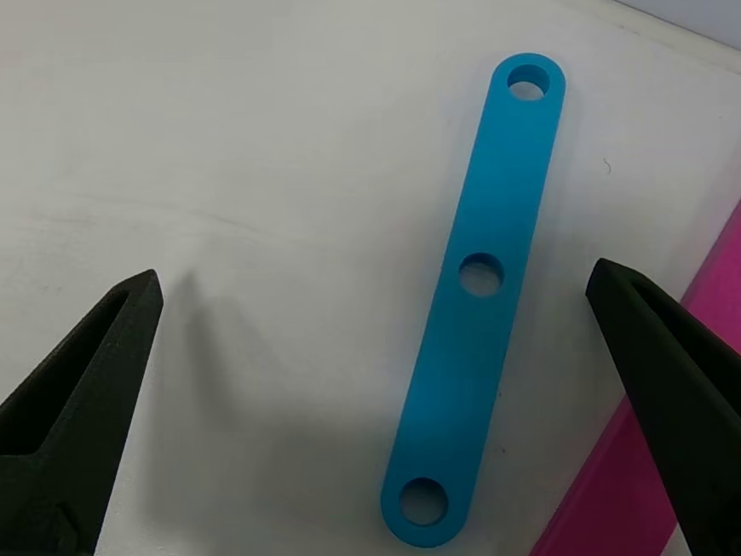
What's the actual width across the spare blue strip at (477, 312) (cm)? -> Around 1.8 cm.
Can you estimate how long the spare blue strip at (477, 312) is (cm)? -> Around 11.8 cm.
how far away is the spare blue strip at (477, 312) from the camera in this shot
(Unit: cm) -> Around 12.1 cm.
